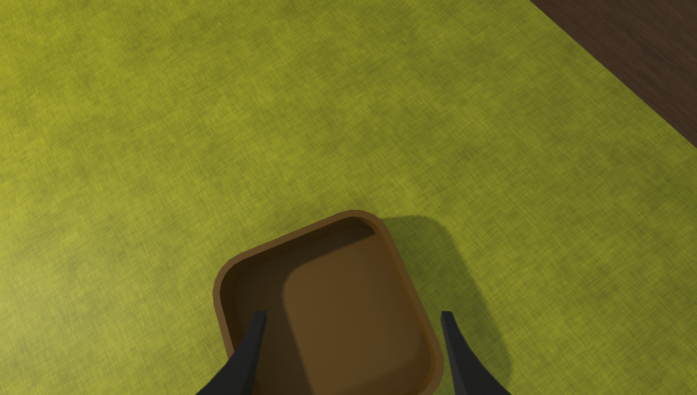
- Between the surface at (166, 274) and the tray at (331, 312), what's the distance in m?
- 0.199 m.
- What is the depth value of the surface at (59, 284) in m?
- 0.477 m.
- how far away is the tray at (331, 312) from the camera in this shot
(Unit: m)
- 0.434 m.
- What's the camera depth reading for the surface at (194, 382) in m?
- 0.427 m.
- How far does the camera sit from the surface at (166, 274) in m?
- 0.468 m.
- How far from the surface at (386, 221) is the surface at (118, 176) in m?
- 0.346 m.
- For this image, determine the depth of the surface at (244, 98). (Unit: m)
- 0.536 m.
